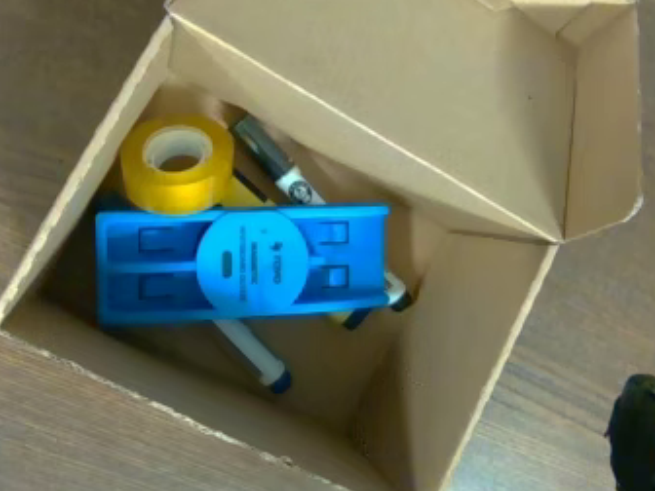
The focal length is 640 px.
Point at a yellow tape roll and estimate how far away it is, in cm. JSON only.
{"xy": [170, 189], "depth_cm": 29.1}
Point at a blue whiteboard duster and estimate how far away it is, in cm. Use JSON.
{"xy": [269, 262], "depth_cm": 30.4}
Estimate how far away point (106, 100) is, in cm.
32.9
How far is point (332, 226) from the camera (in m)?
0.315
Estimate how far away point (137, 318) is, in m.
0.294
